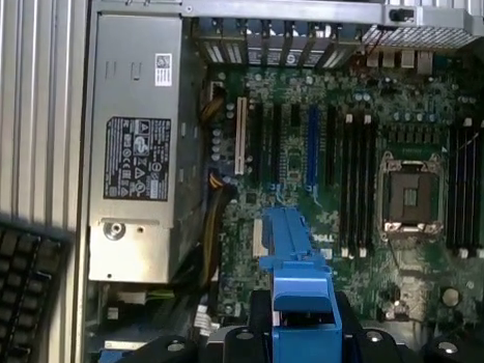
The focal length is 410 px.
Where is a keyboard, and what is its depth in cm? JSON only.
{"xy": [1, 268], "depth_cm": 44.5}
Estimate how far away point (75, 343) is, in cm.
31.4
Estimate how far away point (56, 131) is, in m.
0.484
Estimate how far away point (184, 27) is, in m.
0.328
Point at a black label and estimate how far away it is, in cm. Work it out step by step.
Pixel: (137, 141)
Opposite edges: (135, 199), (139, 118)
Size in the image = sqrt((139 - 135)^2 + (199 - 118)^2) = 81 px
Actual size ≈ 6.3 cm
Distance = focal length * actual size / size in the image = 410 * 6.3 / 81 = 31.9 cm
